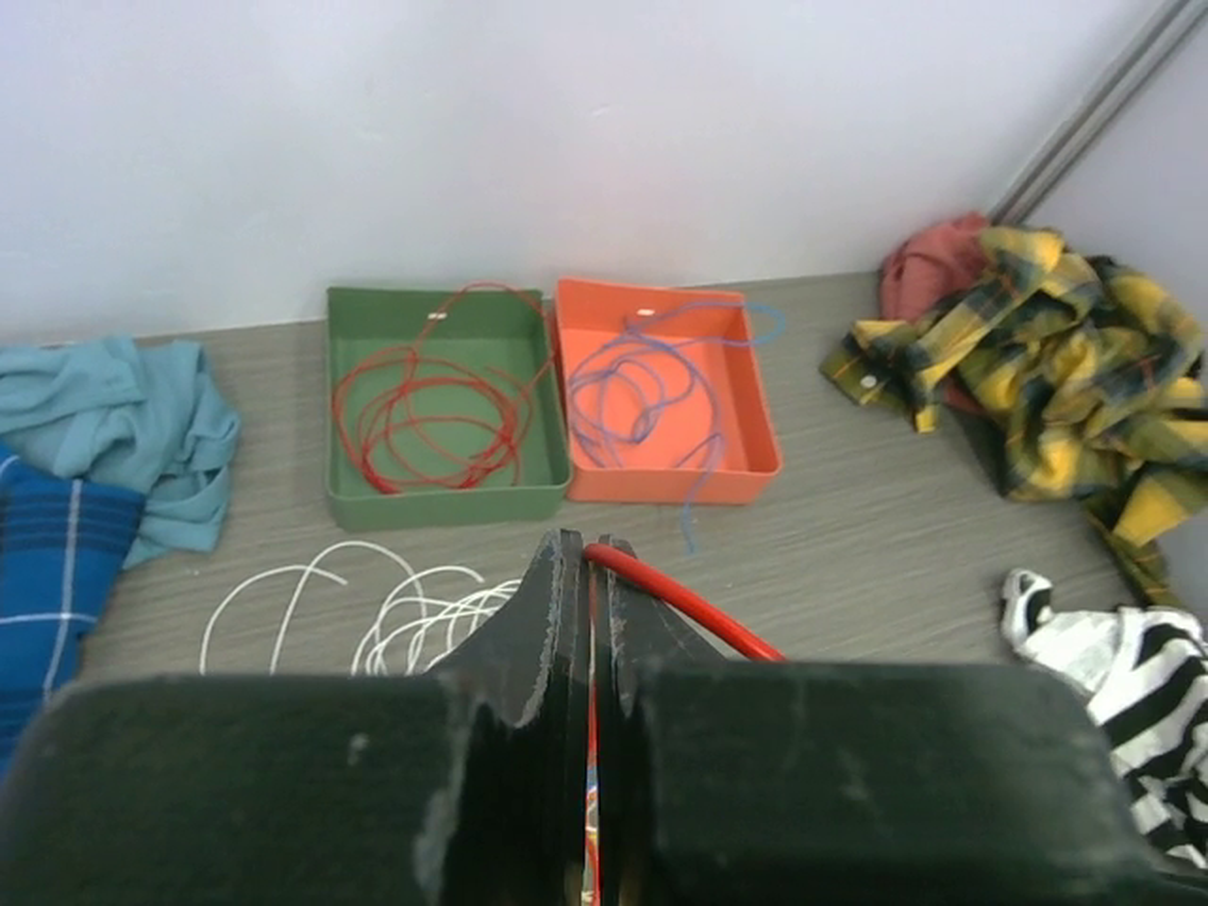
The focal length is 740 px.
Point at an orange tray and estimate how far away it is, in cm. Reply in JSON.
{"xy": [593, 312], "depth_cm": 71.1}
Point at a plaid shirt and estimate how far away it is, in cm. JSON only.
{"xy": [1076, 350], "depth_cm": 66.0}
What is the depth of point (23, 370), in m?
0.501
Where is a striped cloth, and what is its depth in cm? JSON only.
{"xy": [68, 533], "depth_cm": 46.8}
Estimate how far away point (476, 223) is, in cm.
63.5
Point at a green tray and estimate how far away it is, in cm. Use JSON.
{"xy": [487, 329], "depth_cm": 69.0}
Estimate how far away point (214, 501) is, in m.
0.546
